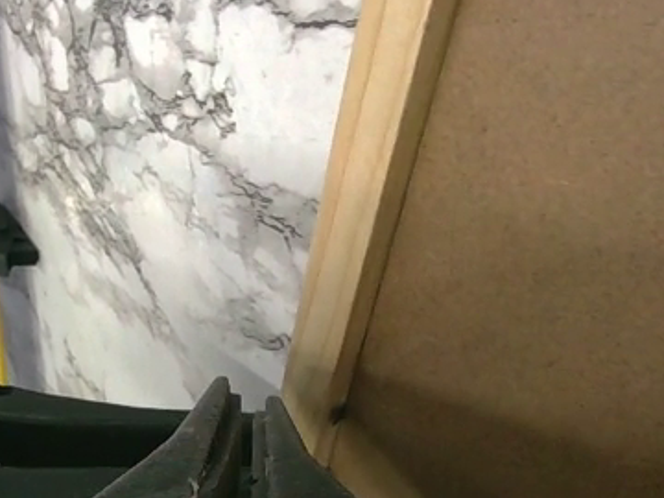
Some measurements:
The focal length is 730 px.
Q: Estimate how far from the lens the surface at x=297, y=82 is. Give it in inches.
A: About 6.5 inches
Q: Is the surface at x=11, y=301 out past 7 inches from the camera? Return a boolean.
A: True
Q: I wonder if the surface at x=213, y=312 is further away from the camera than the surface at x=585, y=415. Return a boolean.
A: True
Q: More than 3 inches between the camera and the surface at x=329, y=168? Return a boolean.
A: True
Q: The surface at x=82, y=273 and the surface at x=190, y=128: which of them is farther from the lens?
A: The surface at x=82, y=273
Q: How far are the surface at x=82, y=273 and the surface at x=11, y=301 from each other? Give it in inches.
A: About 6.5 inches
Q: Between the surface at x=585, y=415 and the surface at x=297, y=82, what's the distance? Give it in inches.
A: About 3.7 inches
